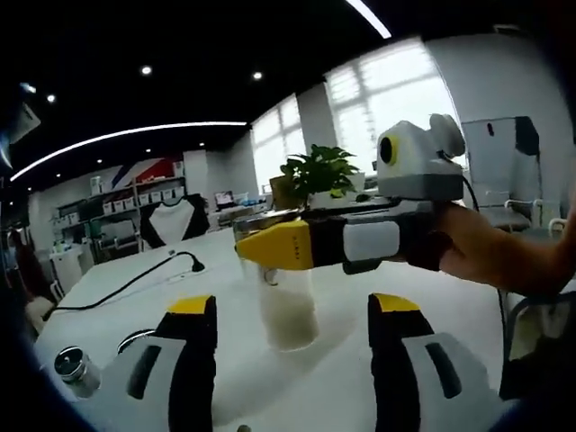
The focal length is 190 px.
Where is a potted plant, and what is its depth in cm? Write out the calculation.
Location: (319, 175)
Opposite edges: (291, 188), (349, 164)
Apparent size = sqrt((349 - 291)**2 + (188 - 164)**2) = 63 px
True size ~ 31.8 cm
Depth = focal length * true size / apparent size = 190 * 31.8 / 63 = 95.9 cm
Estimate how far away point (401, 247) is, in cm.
10.0
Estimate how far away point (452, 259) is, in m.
0.113
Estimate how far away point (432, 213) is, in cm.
9.9
